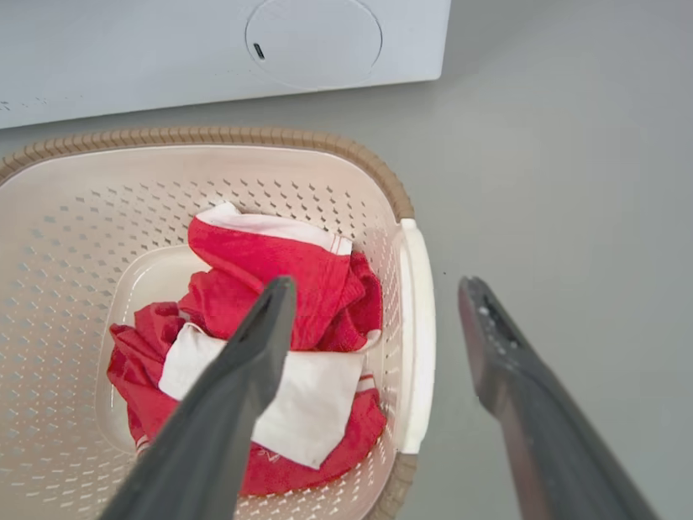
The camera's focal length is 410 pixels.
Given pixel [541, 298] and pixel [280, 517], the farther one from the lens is pixel [541, 298].
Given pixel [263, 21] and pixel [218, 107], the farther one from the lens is pixel [218, 107].
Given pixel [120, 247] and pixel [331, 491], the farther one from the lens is pixel [120, 247].
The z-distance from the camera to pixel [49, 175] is 0.292 m.
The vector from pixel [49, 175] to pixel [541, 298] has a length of 0.396 m.
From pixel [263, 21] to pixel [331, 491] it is 0.352 m.
